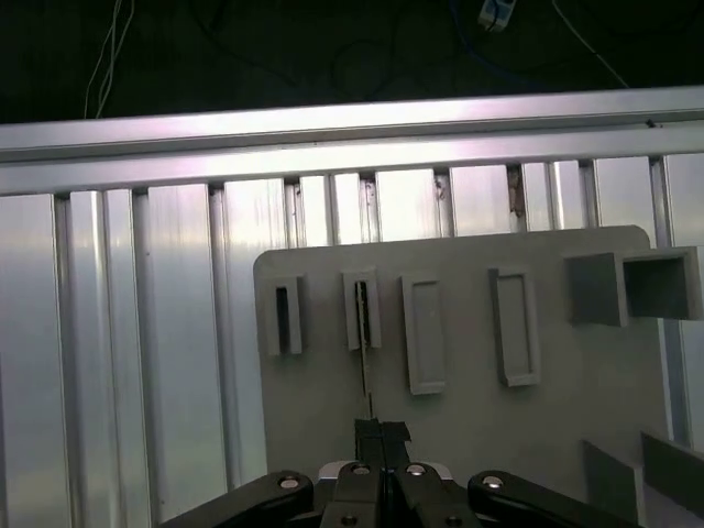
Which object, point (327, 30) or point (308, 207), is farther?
point (327, 30)

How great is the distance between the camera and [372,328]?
201 millimetres

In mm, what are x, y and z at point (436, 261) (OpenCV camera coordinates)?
(44, -5, 222)

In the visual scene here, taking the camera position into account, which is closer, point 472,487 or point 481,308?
point 472,487

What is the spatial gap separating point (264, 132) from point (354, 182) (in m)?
0.054

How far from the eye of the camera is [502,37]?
3.588 feet

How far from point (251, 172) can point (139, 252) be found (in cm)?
7.2

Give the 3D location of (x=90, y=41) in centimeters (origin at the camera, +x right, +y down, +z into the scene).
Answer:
(-64.0, -56.6, 106.3)

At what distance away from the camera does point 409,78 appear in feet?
3.546

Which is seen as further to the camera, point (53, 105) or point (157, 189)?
point (53, 105)

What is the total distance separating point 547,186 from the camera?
0.235m

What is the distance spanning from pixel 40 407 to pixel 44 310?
0.161 feet

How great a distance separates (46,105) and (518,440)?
127.4cm

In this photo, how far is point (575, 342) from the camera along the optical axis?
0.224 m

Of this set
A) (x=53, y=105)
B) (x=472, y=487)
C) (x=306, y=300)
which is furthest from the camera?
(x=53, y=105)

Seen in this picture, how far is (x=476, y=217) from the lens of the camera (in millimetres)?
232

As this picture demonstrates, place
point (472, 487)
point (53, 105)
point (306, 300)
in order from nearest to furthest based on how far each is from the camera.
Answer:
point (472, 487) < point (306, 300) < point (53, 105)

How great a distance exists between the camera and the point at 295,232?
0.230 meters

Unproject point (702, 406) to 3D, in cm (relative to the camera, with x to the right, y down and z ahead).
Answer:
(19.0, 7.3, 23.2)

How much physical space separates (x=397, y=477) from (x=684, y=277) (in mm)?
160

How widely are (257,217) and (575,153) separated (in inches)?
6.89

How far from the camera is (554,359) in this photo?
0.731 ft

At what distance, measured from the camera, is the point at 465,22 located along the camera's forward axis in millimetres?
1091
